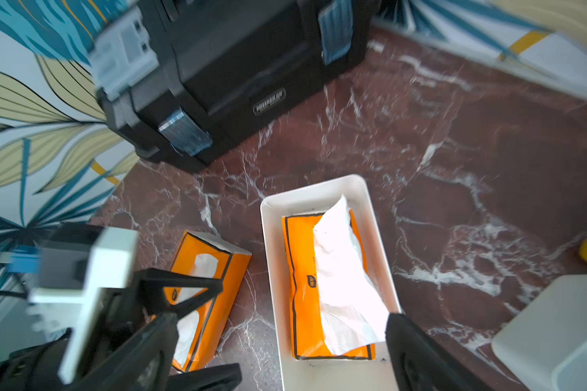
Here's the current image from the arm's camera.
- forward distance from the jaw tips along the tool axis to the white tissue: 11.7 cm.
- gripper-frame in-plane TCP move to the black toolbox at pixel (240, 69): 5.3 cm to the left and 9.6 cm up.
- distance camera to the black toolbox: 30.4 cm.
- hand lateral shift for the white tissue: 6.6 cm to the right.
